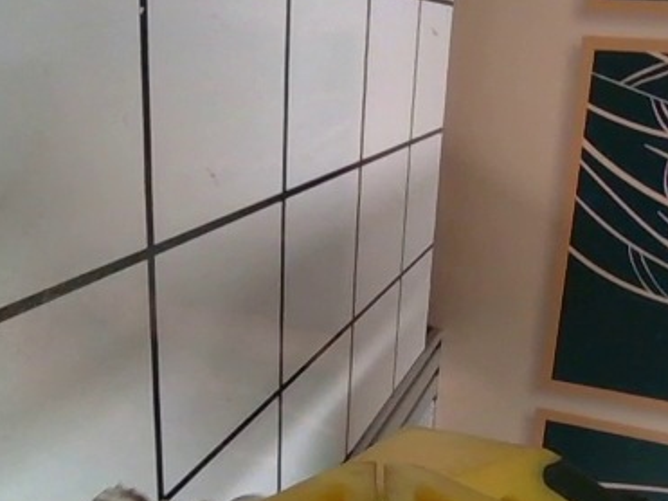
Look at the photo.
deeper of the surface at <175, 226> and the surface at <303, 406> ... The surface at <303, 406>
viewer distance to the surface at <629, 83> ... 58.5 centimeters
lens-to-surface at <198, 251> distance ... 27.2 centimeters
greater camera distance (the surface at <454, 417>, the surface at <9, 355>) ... The surface at <454, 417>
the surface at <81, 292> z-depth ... 21.5 centimeters
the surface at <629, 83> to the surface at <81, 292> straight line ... 51.5 centimeters
